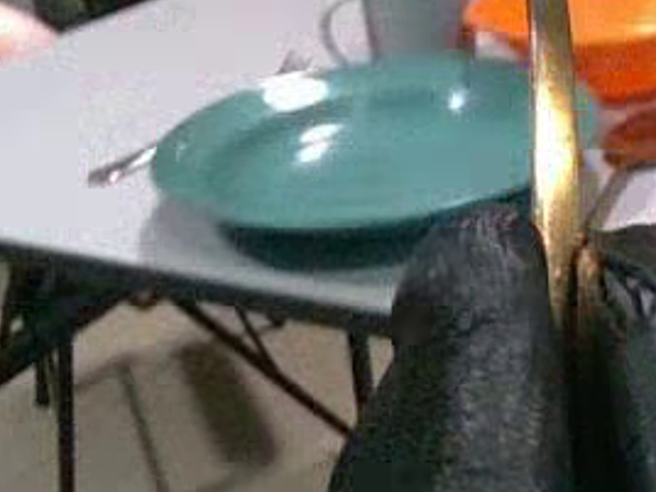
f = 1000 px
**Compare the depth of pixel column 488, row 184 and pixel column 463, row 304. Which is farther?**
pixel column 488, row 184

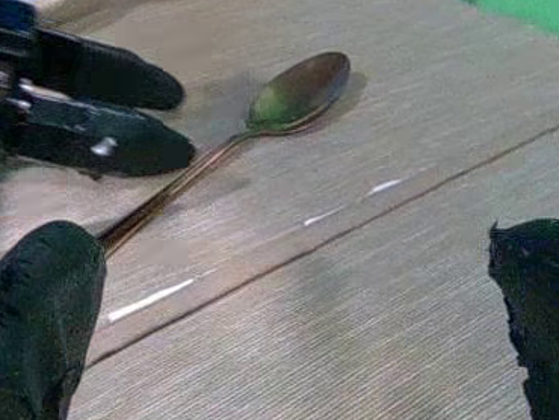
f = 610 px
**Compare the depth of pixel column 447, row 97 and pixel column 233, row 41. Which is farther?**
pixel column 233, row 41

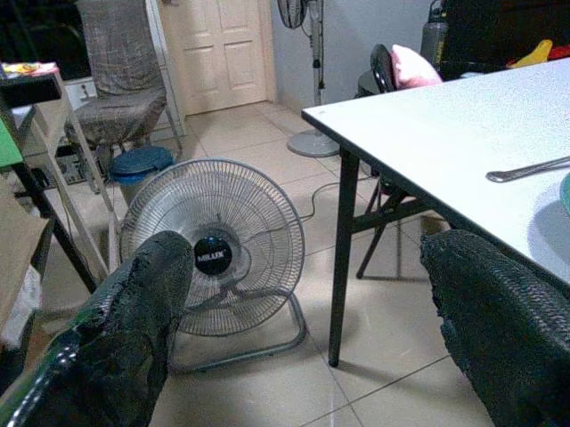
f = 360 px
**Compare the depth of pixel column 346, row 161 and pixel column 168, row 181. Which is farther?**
pixel column 168, row 181

